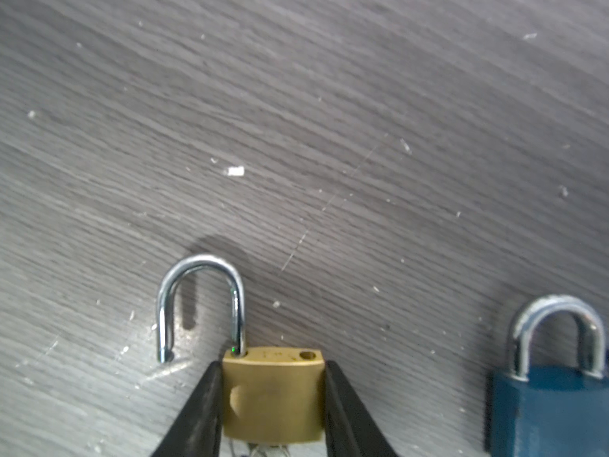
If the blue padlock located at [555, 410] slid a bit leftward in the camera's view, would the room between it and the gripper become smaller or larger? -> smaller
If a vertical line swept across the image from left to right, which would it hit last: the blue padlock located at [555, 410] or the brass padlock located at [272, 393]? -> the blue padlock
